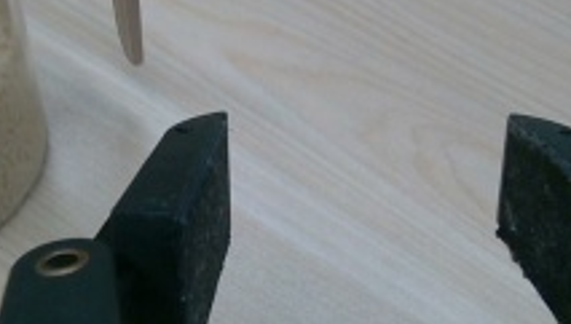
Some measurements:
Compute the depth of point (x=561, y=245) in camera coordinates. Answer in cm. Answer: 8.0
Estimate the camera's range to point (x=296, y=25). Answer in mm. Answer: 239
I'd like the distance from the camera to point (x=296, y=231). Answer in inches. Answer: 7.4
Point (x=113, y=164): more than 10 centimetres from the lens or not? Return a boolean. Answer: true
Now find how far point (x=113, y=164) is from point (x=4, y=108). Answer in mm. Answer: 48
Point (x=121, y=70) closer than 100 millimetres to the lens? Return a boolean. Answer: false
